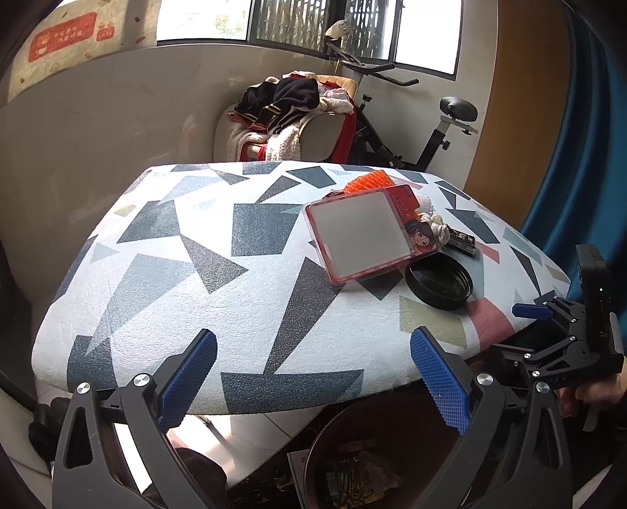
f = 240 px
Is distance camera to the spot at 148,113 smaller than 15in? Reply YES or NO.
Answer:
NO
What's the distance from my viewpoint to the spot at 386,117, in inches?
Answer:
~52.1in
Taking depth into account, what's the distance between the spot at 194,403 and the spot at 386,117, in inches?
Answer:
~66.1in
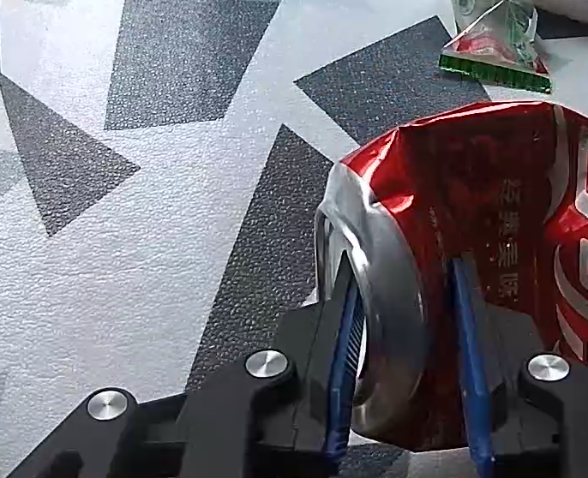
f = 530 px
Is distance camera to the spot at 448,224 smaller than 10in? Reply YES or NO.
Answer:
YES
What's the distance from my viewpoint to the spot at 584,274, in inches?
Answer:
~4.8in
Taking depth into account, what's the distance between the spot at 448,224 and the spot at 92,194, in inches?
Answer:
~6.8in
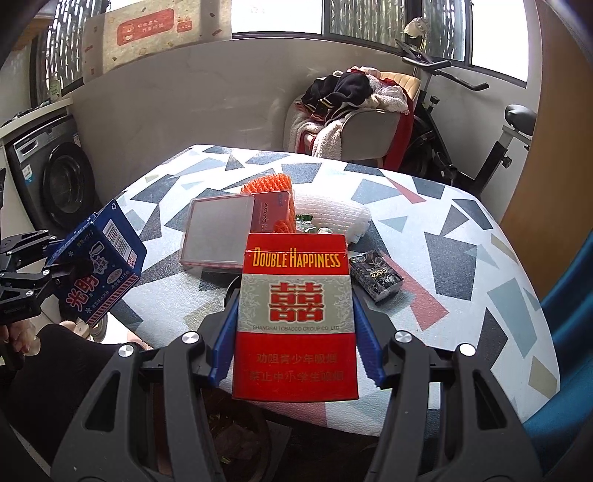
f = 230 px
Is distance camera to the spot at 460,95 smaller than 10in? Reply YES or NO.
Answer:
NO
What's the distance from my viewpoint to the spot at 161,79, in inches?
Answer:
~33.8in
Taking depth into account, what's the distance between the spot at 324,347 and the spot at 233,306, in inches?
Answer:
~1.8in
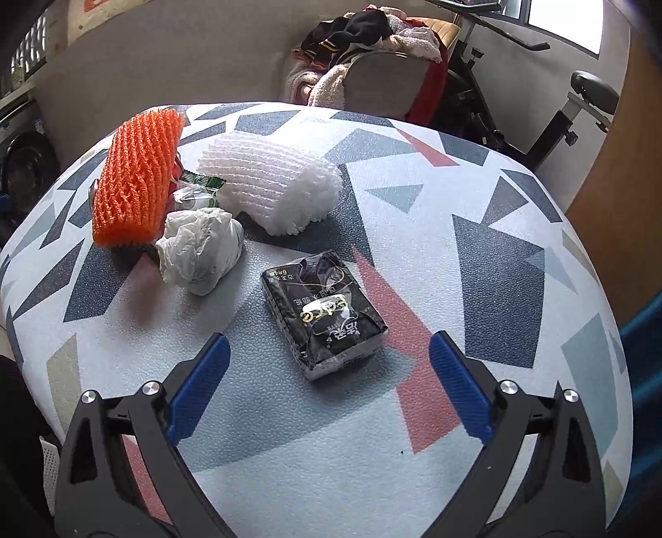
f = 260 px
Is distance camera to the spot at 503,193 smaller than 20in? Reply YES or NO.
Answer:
YES
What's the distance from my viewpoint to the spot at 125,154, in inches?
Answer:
~5.1in
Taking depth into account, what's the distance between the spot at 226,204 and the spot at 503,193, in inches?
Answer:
~12.6in
